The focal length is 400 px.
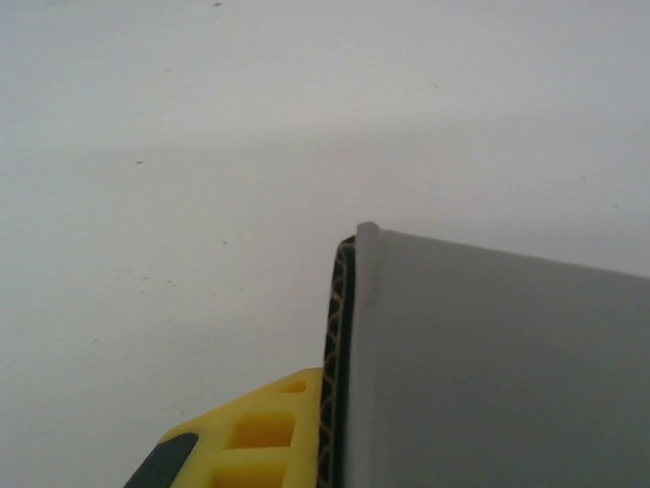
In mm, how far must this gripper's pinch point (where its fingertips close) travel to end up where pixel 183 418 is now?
67

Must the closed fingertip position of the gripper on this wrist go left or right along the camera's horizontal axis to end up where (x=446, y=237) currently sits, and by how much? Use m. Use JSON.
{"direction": "right", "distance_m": 0.054}

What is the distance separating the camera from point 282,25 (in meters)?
0.268

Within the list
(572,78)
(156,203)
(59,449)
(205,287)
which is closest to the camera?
(59,449)

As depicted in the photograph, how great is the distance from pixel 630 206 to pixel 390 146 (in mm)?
119

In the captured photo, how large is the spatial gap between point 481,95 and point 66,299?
0.776 ft

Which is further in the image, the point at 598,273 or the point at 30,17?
the point at 30,17

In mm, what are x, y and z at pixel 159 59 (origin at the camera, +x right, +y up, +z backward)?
(-99, 113, -242)

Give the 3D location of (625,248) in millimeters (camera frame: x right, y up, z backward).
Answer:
(136, -2, -177)

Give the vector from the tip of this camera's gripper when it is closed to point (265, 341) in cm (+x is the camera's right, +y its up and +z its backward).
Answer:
(-2.3, -0.2, -5.5)

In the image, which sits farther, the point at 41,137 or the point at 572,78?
the point at 572,78

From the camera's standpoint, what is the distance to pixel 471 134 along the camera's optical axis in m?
0.214

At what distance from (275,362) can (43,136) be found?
6.72 inches

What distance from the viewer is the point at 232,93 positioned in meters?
0.226

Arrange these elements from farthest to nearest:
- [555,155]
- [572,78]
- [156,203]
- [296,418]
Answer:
[572,78]
[555,155]
[156,203]
[296,418]

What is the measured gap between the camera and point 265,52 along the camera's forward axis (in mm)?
250

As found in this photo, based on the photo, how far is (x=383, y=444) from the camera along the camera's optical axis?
0.061m

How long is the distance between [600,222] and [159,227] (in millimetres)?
202

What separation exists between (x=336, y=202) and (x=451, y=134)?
0.080 m

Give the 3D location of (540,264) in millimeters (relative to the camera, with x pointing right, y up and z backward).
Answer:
(96, -9, -173)

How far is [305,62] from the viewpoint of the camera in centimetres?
24.5

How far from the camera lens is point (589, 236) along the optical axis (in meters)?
0.180

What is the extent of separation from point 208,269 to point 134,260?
0.104 ft

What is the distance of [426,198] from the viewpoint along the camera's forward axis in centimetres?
18.9

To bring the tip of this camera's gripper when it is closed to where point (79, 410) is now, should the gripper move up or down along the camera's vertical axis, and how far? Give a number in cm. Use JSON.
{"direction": "down", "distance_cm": 2.1}

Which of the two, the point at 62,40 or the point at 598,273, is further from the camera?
the point at 62,40

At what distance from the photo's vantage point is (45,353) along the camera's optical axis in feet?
0.468
